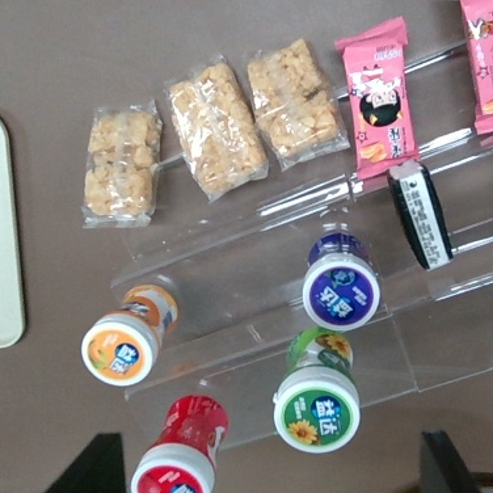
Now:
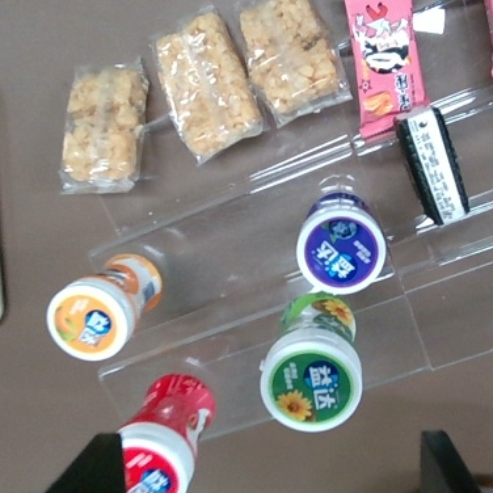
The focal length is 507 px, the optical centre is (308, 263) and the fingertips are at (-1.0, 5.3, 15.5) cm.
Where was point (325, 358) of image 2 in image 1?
[329, 394]
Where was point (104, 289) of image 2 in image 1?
[131, 324]
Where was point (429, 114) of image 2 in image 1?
[418, 176]
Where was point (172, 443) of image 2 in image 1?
[195, 460]
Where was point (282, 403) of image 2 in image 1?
[292, 430]
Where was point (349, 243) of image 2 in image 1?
[348, 288]
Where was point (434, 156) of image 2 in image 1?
[423, 211]
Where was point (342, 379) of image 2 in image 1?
[343, 411]
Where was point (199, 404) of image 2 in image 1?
[216, 423]
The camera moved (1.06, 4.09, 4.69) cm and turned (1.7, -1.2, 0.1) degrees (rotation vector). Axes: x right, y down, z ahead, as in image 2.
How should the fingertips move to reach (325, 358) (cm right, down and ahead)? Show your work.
Same point in image 1: (329, 394)
Lens distortion: small
With the camera's turn undone = (329, 394) rotated by (-1.7, 1.2, -0.1) degrees = (340, 410)
Disparity in y = 410 - 358 = 52 px
Pixels from centre = 410 - 263 = 147 px
Depth = (focal length · move down - pixels from centre · move ahead) / disparity = (507 · 4.09 - 147 · 4.69) / 52 = (2073.63 - 689.43) / 52 = 1384.2 / 52 = 26.6 cm
Right of the camera = (x - centre x) · depth / focal length = (325 - 308) · 26.6 / 507 = 0.9 cm
Down from the camera = (y - centre y) · depth / focal length = (358 - 263) · 26.6 / 507 = 5.0 cm
From the fingertips = (right, down, depth) - fingertips = (0.9, 5.0, 26.6) - (-1.0, 5.3, 15.5) = (1.9, -0.3, 11.1) cm
Between the fingers? no
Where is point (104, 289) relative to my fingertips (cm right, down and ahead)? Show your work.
Same point in image 1: (131, 324)
Lens distortion: small
With the camera's turn undone = (131, 324) rotated by (-1.7, 1.2, -0.1) degrees = (142, 339)
Disparity in y = 339 - 289 = 50 px
Pixels from centre = 339 - 263 = 76 px
Depth = (focal length · move down - pixels from centre · move ahead) / disparity = (507 · 4.09 - 76 · 4.69) / 50 = (2073.63 - 356.44) / 50 = 1717.19 / 50 = 34.3 cm
Right of the camera = (x - centre x) · depth / focal length = (104 - 308) · 34.3 / 507 = -13.8 cm
Down from the camera = (y - centre y) · depth / focal length = (289 - 263) · 34.3 / 507 = 1.8 cm
From the fingertips = (right, down, depth) - fingertips = (-13.8, 1.8, 34.3) - (-1.0, 5.3, 15.5) = (-12.8, -3.5, 18.8) cm
Between the fingers? no
